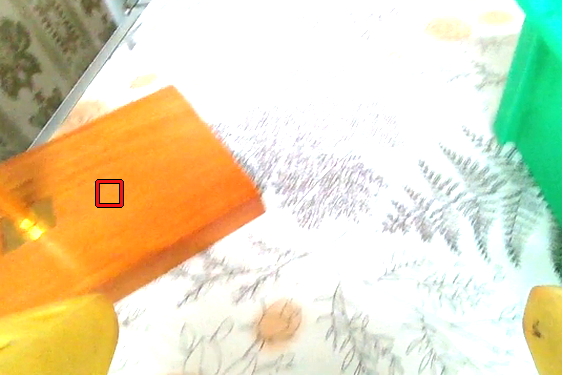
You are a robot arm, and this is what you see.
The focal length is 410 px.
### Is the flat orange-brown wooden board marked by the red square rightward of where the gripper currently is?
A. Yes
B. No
B

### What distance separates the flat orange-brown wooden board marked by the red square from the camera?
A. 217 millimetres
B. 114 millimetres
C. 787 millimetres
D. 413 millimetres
A

